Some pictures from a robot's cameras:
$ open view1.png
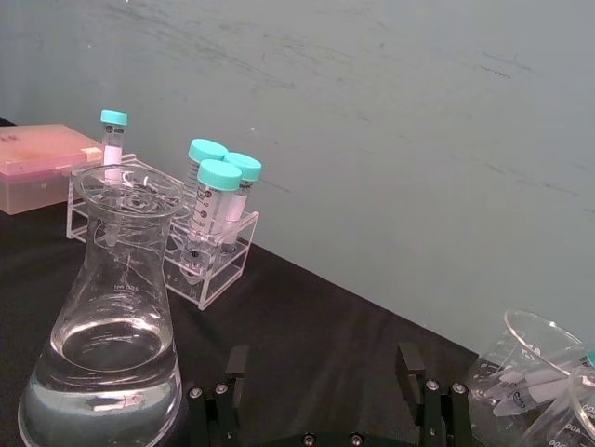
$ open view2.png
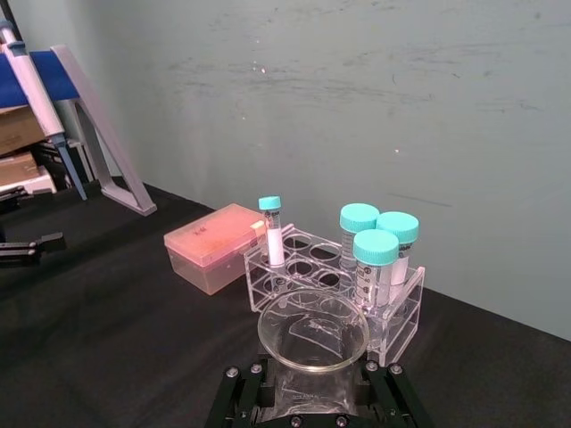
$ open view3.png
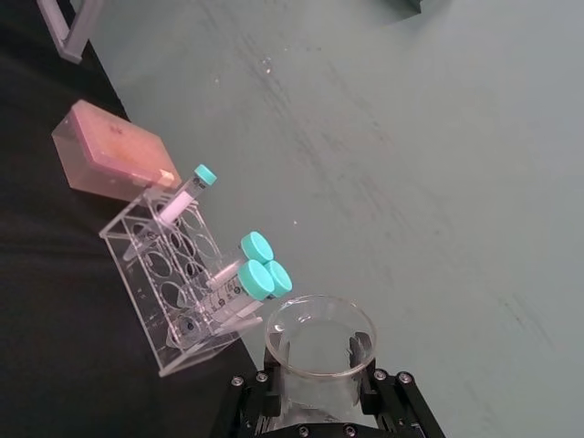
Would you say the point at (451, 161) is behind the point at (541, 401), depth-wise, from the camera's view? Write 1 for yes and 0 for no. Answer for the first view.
1
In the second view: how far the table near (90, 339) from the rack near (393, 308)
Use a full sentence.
The distance of the table near (90, 339) from the rack near (393, 308) is about 30.9 cm.
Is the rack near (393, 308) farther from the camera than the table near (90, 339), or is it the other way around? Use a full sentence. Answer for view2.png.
As for the rack near (393, 308) and the table near (90, 339), the farther away is the table.
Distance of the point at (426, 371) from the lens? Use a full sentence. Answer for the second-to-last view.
The camera depth at the point at (426, 371) is 30.4 cm.
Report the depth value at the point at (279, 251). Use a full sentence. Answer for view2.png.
Measured from the camera, the point at (279, 251) is 35.0 cm away.
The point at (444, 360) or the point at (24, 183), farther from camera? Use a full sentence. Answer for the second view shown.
Of the point at (444, 360) and the point at (24, 183), the one sitting further away is the point at (24, 183).
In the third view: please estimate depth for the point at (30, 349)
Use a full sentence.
The camera depth at the point at (30, 349) is 24.6 cm.
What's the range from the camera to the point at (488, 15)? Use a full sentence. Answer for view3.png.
The camera's distance to the point at (488, 15) comes out to 62.5 cm.
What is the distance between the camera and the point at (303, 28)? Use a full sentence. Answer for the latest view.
From where the picture was taken, the point at (303, 28) is about 77.3 cm away.
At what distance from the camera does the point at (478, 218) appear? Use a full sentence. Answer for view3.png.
The depth of the point at (478, 218) is 59.9 cm.
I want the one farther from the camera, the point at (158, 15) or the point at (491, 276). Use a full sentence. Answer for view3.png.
In terms of distance to the camera, between the point at (158, 15) and the point at (491, 276) the larger belongs to the point at (158, 15).
